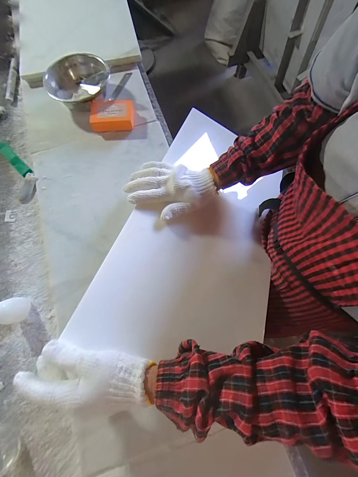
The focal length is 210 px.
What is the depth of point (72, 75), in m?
0.482
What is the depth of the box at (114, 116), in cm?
49.6
